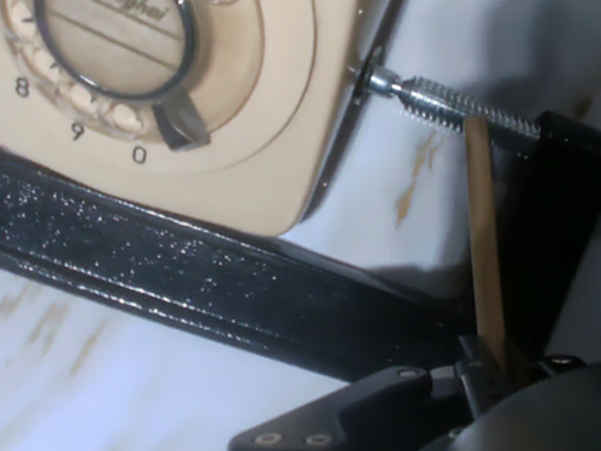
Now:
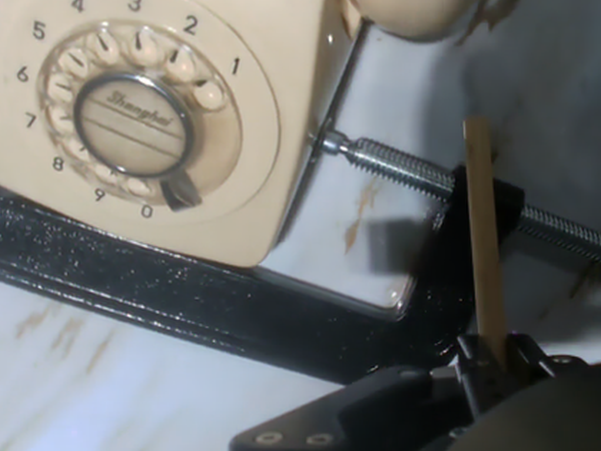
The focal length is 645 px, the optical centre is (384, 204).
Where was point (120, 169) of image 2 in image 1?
[99, 88]
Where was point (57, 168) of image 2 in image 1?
[22, 93]
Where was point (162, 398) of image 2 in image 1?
[164, 408]
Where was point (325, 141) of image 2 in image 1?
[373, 76]
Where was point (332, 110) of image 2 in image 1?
[381, 39]
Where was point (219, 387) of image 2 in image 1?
[236, 395]
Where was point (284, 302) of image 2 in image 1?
[318, 287]
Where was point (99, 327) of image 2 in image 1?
[88, 315]
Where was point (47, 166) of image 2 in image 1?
[9, 91]
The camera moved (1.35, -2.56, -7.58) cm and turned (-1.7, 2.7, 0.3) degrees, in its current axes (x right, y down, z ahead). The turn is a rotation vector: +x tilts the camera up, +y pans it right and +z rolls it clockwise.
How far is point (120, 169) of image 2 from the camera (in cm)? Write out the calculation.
Same point in image 1: (99, 88)
Lens distortion: small
Corrected for the turn = (99, 88) rotated by (1.7, -2.7, -0.3) degrees = (59, 67)
Shift in y = 67 - 169 = -102 px
Pixels from centre = 67 - 204 = -137 px
Depth = (focal length * move down - pixels from centre * move ahead) / shift = (645 * (-2.56) - (-137) * (-7.58)) / (-102) = (-1651.2 - 1038.46) / (-102) = -2689.66 / (-102) = 26.4 cm
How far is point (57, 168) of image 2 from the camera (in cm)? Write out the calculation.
Same point in image 1: (22, 93)
Lens distortion: small
Corrected for the turn = (22, 93) rotated by (1.7, -2.7, -0.3) degrees = (-22, 72)
Shift in y = 72 - 168 = -96 px
Pixels from centre = 72 - 204 = -132 px
Depth = (focal length * move down - pixels from centre * move ahead) / shift = (645 * (-2.56) - (-132) * (-7.58)) / (-96) = (-1651.2 - 1000.56) / (-96) = -2651.76 / (-96) = 27.6 cm
